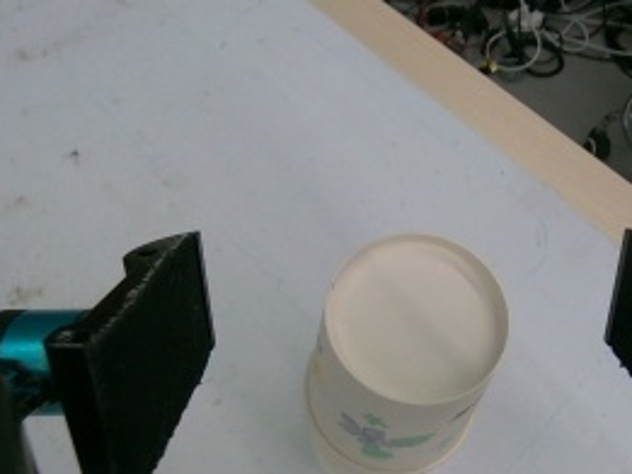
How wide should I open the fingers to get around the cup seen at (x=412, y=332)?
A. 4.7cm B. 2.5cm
A
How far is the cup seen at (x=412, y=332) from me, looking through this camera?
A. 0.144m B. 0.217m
A
